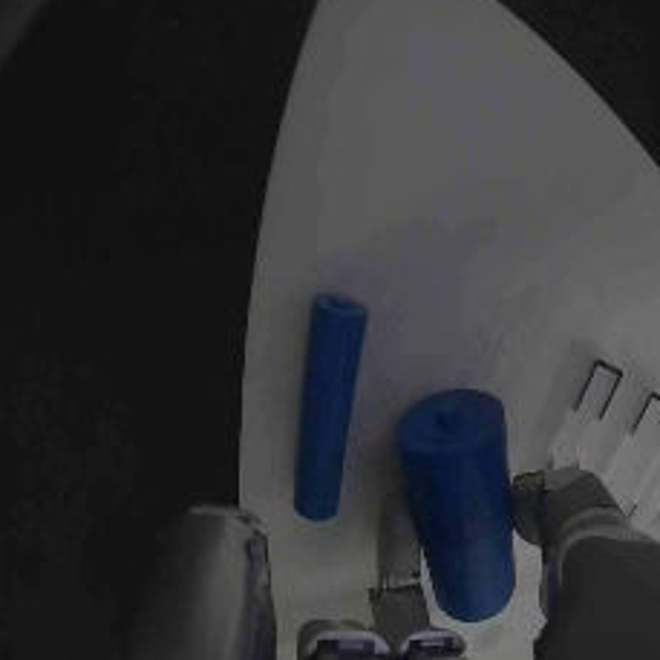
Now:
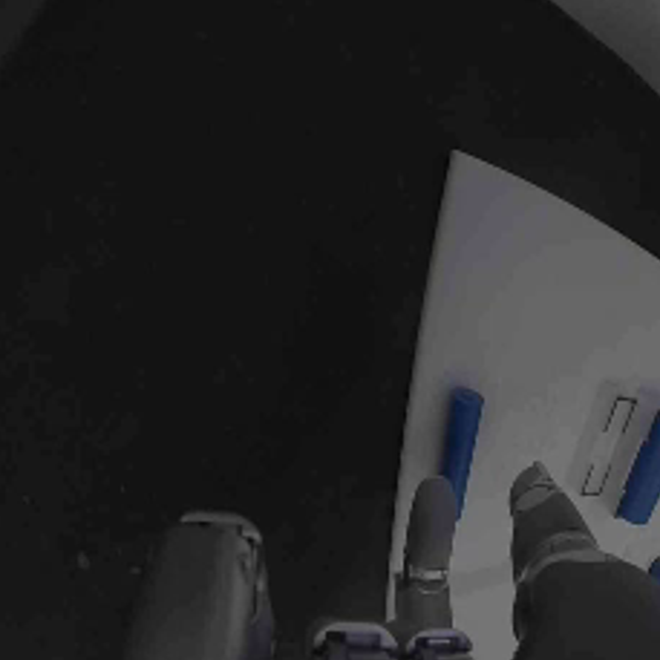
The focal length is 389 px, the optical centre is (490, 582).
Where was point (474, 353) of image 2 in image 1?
[368, 244]
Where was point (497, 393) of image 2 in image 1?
[407, 319]
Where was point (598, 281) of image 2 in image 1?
[580, 182]
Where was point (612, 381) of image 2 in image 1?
[590, 342]
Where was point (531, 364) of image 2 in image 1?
[467, 284]
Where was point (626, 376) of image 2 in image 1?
[612, 342]
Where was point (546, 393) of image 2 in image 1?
[489, 336]
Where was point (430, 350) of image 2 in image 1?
[291, 229]
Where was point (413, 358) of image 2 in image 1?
[265, 244]
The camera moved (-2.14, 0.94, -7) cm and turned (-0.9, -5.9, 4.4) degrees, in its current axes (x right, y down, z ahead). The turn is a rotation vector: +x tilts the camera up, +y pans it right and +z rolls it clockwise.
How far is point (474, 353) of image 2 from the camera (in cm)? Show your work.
Same point in image 1: (368, 244)
Lens distortion: too large to triangulate
Depth by eye ≈ 15.7 cm
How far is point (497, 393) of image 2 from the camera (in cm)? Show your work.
Same point in image 1: (407, 319)
Lens distortion: too large to triangulate
Depth by eye ≈ 17.4 cm
